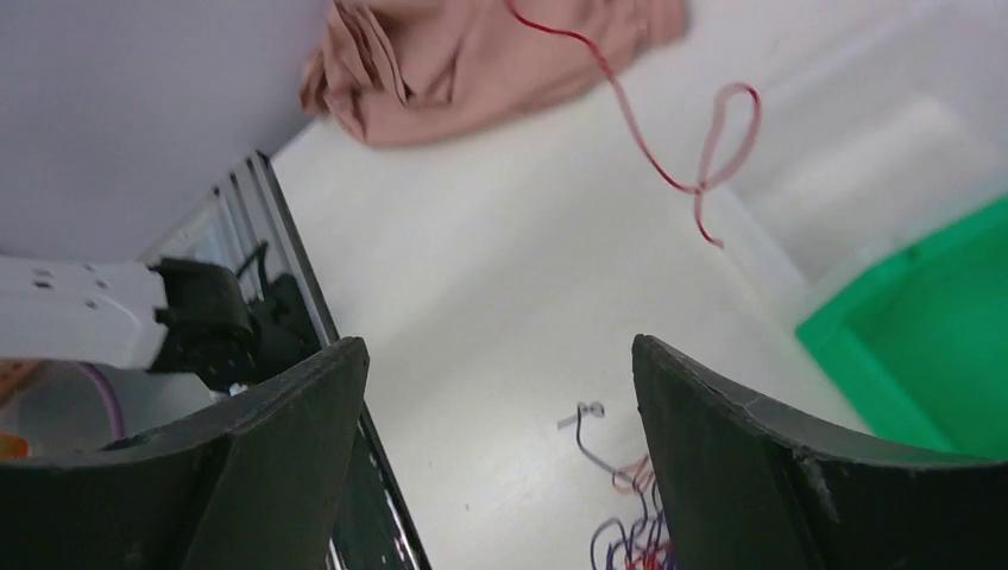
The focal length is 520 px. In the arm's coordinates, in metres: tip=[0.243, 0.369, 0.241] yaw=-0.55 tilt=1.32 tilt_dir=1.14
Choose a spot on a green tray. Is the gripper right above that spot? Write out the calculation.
Green tray: at (905, 337)
Spot straight below the gripper: (640, 437)
Offset right in the image ≈ 0.161 m
Offset up in the image ≈ 0.048 m
Image right, in the arm's axes = (cos(yaw), sin(yaw)) = (cos(-0.55), sin(-0.55)) = (0.853, -0.523)
Image up, in the arm's axes = (-sin(yaw), cos(yaw)) = (0.523, 0.853)
Move = offset right * image right + offset up * image up = 0.161 * (0.853, -0.523) + 0.048 * (0.523, 0.853) = (0.162, -0.043) m
New position = tip + move = (0.243, 0.369) + (0.162, -0.043) = (0.405, 0.326) m
Distance to move = sqrt(0.162^2 + (-0.043)^2) = 0.168 m
Lined up (within 0.02 m)? 0.168 >= 0.02, so no
